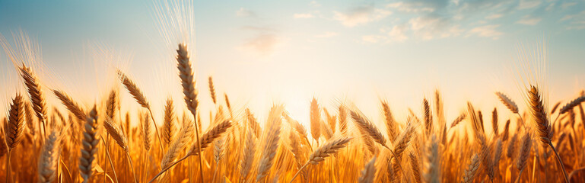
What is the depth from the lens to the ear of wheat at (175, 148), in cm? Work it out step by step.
Edge pixels: (191, 121), (163, 170)
Real size across the line of sight ≈ 7.0 cm
Size in pixels = √((191 − 163)² + (170 − 121)²) = 56 px
Focal length ≈ 520 px
Depth = focal length × real size ÷ size in pixels = 520 × 7.0 ÷ 56 = 65.0 cm
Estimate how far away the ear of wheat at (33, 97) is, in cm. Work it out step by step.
Edge pixels: (22, 64), (45, 131)
Real size across the line of sight ≈ 9.4 cm
Size in pixels = √((45 − 22)² + (131 − 64)²) = 71 px
Depth = focal length × real size ÷ size in pixels = 520 × 9.4 ÷ 71 = 68.8 cm
